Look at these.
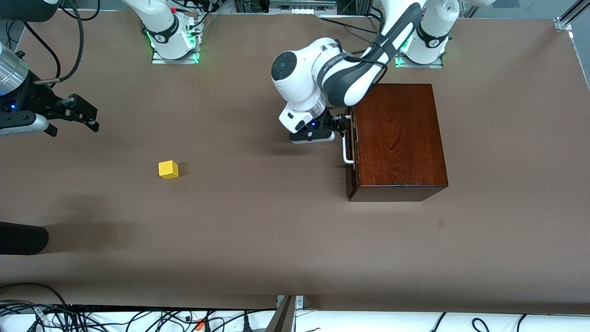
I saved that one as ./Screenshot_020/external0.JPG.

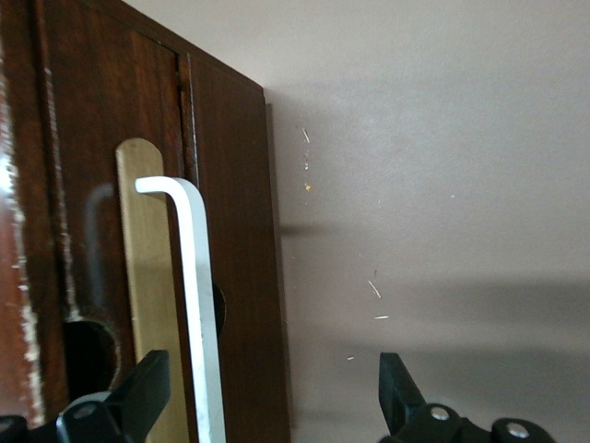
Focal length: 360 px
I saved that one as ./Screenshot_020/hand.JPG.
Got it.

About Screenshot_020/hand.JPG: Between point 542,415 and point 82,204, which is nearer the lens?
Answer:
Point 82,204.
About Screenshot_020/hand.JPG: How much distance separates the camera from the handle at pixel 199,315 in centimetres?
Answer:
16.8 centimetres.
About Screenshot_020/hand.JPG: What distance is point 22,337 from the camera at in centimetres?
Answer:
13.3 centimetres.
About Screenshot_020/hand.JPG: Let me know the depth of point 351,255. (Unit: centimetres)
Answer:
30.0 centimetres.
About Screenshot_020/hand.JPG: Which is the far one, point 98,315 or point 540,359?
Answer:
Point 540,359.
